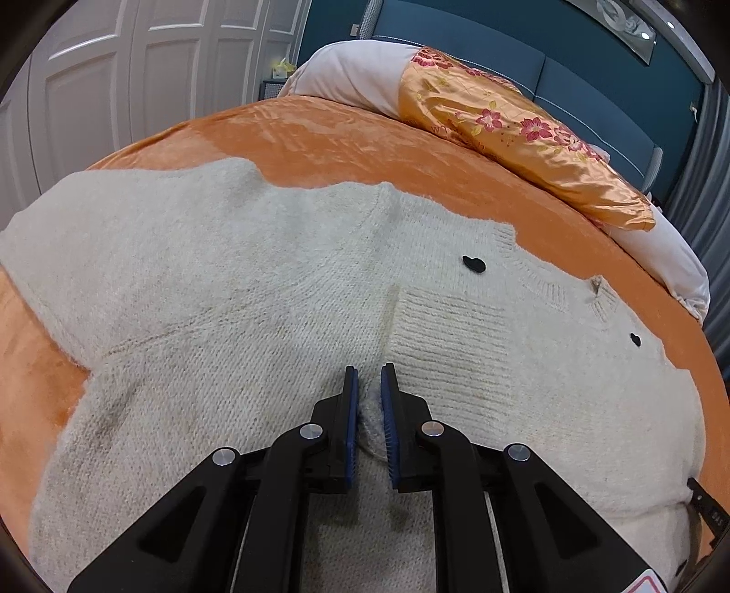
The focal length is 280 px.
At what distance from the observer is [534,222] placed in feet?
1.077

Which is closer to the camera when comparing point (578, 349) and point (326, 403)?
point (326, 403)

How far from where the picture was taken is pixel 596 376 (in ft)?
0.482

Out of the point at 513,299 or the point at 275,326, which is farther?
the point at 513,299

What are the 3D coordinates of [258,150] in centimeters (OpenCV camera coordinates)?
(-12.2, -17.7, 26.8)

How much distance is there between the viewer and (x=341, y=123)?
430 millimetres

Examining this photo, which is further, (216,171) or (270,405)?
(216,171)

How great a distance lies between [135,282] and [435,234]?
19.5 cm

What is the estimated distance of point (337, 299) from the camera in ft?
0.446

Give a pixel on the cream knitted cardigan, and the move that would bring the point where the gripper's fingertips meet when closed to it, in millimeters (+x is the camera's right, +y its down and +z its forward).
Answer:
[256,292], offset (-50, -42, -7)

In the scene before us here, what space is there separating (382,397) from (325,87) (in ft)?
2.574

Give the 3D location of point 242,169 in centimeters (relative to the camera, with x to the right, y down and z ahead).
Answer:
(-9.1, -10.2, 17.6)

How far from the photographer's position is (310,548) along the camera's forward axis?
0.068 m

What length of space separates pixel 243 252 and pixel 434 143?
0.511 meters

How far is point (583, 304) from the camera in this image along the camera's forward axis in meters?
0.203

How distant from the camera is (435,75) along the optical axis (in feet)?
1.598

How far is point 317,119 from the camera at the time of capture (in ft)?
1.387

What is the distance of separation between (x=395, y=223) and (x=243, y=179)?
0.370 feet
